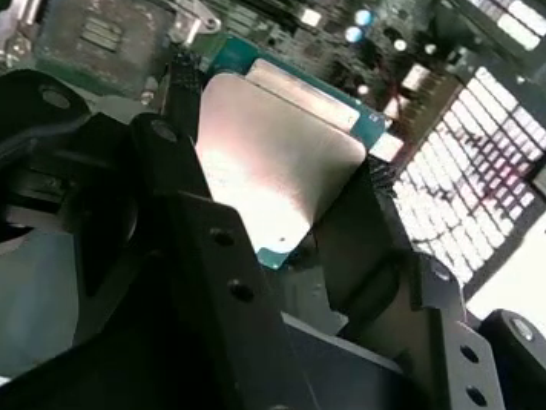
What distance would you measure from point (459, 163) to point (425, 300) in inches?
6.84

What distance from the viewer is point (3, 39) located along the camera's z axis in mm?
287

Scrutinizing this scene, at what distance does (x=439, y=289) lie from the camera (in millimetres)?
115

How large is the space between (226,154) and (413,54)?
20.0 cm

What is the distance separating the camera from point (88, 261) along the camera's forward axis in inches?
4.08

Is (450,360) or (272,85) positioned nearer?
(450,360)

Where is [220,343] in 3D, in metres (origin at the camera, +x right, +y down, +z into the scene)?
(-0.006, 0.016, 0.069)

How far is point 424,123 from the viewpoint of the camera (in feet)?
1.013

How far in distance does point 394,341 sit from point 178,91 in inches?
2.61

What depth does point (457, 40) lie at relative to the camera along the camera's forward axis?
0.986 ft

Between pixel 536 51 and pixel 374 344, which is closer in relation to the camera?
pixel 374 344

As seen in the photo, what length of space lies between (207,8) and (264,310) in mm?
248

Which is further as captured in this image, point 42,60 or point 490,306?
point 42,60

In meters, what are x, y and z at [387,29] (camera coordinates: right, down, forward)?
(0.057, -0.089, 0.310)

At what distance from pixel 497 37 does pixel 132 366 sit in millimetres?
220

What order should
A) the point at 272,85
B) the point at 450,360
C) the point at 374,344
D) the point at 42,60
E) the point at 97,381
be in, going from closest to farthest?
the point at 97,381
the point at 450,360
the point at 374,344
the point at 272,85
the point at 42,60

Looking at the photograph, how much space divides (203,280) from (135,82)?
25.6cm

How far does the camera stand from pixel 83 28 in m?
0.296

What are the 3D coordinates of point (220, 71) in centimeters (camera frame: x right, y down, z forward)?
(-1.2, -2.9, 13.3)

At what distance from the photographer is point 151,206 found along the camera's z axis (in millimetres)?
90

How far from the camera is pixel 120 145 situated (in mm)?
109

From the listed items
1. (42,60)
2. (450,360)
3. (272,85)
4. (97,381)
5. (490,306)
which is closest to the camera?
(97,381)

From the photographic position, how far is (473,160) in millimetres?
262
